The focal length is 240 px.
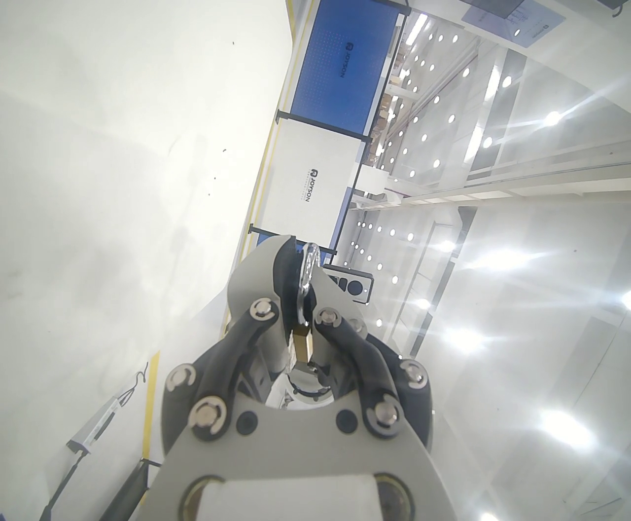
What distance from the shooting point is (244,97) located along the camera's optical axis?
363 millimetres

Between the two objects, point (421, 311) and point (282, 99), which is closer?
point (282, 99)

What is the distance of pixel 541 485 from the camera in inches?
86.73

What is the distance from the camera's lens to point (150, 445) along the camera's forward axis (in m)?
1.83

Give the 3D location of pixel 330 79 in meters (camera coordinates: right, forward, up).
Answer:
(0.271, 2.582, 2.035)

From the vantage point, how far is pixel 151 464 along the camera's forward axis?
5.664 feet

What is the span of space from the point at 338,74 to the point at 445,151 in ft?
12.44

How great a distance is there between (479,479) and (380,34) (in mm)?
5810

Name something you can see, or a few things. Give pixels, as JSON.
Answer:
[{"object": "lock", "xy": [301, 345]}]

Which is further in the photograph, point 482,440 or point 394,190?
point 394,190

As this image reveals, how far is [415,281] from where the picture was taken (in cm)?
556.9

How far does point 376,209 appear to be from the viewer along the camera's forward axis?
7533 millimetres

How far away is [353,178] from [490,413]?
375.2 centimetres

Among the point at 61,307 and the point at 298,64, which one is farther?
the point at 298,64

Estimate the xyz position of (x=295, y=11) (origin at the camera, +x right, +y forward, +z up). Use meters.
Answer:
(-0.109, 2.180, 2.470)

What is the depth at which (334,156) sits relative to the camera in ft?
9.12

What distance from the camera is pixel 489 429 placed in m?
3.06

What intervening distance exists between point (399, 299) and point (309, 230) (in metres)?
4.22
